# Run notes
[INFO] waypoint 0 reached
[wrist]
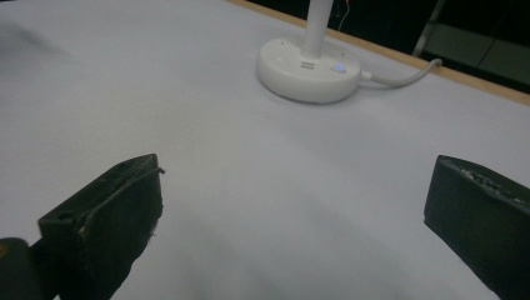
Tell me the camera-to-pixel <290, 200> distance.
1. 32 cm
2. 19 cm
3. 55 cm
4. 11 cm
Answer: 2. 19 cm
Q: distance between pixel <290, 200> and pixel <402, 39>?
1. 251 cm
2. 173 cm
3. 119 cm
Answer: 2. 173 cm
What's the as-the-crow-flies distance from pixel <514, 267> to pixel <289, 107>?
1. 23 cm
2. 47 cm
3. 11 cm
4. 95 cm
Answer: 1. 23 cm
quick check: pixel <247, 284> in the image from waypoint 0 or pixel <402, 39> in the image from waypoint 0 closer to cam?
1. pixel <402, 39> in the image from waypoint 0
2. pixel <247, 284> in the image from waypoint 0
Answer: 2. pixel <247, 284> in the image from waypoint 0
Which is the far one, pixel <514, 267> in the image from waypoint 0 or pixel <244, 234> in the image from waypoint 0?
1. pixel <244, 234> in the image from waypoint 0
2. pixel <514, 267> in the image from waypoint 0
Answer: 1. pixel <244, 234> in the image from waypoint 0
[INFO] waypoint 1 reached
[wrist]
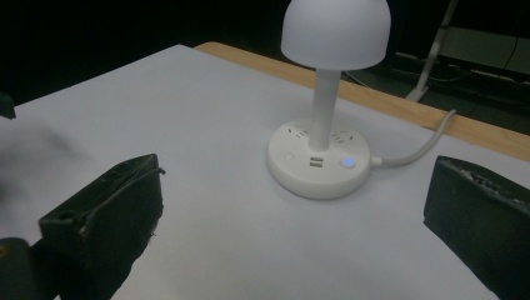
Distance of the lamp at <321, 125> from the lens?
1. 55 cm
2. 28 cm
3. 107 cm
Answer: 2. 28 cm
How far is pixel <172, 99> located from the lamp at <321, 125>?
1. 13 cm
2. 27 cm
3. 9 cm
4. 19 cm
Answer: 2. 27 cm
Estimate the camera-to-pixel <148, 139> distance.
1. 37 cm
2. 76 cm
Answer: 1. 37 cm
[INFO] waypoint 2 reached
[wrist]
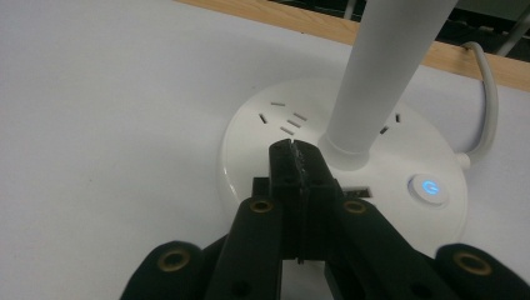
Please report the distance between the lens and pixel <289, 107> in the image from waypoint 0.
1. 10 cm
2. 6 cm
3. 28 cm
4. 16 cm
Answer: 3. 28 cm
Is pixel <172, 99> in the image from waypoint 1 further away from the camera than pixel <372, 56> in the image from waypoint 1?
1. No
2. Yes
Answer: 2. Yes
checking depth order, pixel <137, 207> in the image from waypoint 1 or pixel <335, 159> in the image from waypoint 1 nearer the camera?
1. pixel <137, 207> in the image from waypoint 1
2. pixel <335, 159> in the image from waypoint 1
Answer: 1. pixel <137, 207> in the image from waypoint 1
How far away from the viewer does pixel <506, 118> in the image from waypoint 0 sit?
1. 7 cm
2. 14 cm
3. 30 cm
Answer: 3. 30 cm
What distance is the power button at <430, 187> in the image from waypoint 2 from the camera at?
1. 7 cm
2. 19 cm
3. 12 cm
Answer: 3. 12 cm
